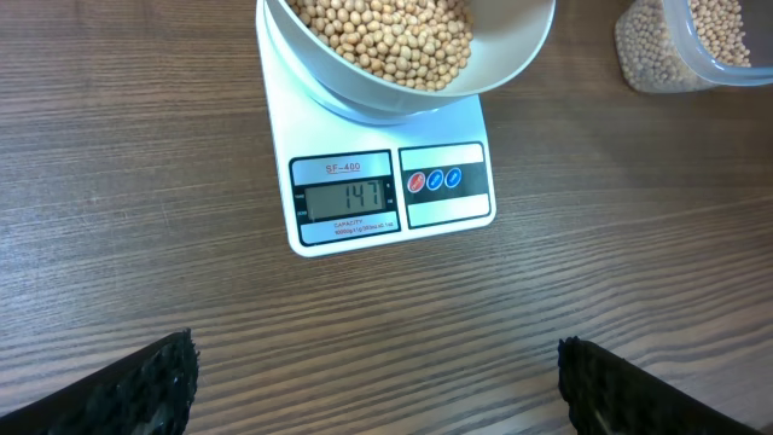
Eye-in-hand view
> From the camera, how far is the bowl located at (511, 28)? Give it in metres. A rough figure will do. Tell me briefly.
It's about 0.24 m away.
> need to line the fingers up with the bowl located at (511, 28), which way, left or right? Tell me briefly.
The answer is right.
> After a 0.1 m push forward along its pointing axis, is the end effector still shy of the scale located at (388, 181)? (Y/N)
Y
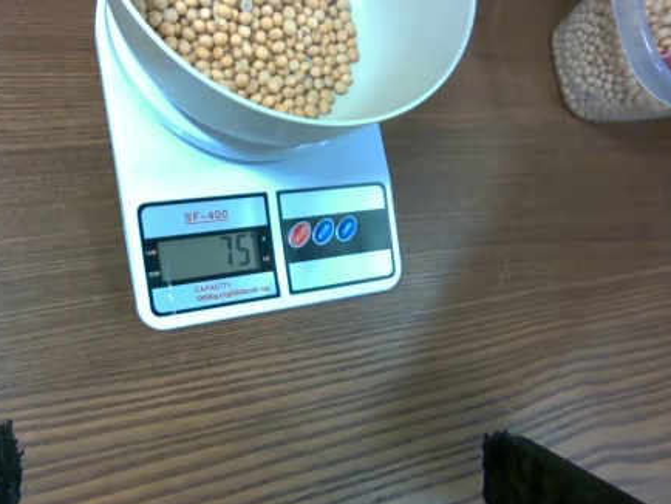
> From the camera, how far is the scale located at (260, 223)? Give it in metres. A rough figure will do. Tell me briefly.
It's about 0.26 m away.
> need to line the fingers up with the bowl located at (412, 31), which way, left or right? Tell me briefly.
The answer is right.
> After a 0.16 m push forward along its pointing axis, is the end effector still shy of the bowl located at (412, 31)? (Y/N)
Y
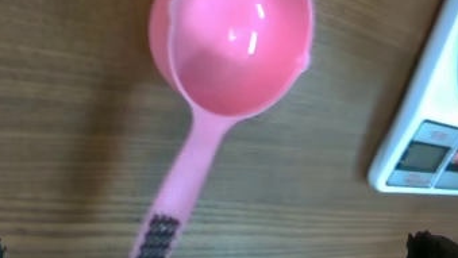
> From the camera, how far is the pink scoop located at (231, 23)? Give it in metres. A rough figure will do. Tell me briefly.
It's about 0.21 m away.
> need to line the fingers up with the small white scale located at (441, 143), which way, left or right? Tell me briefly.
The answer is right.
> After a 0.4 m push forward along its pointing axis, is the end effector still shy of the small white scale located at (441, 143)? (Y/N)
N
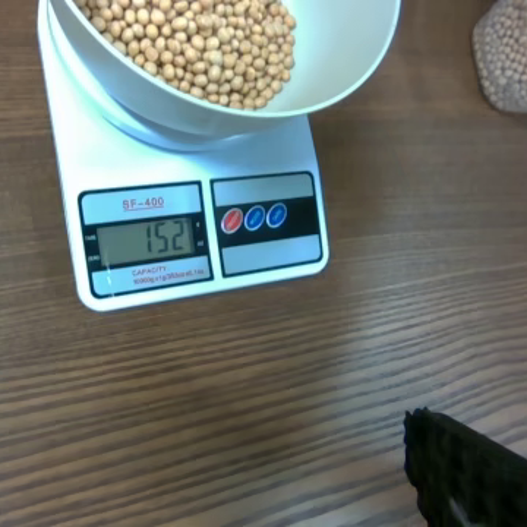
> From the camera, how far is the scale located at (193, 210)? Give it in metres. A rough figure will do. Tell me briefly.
It's about 0.26 m away.
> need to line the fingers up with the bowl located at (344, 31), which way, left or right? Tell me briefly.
The answer is right.
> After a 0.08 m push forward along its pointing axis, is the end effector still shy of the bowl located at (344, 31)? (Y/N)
Y
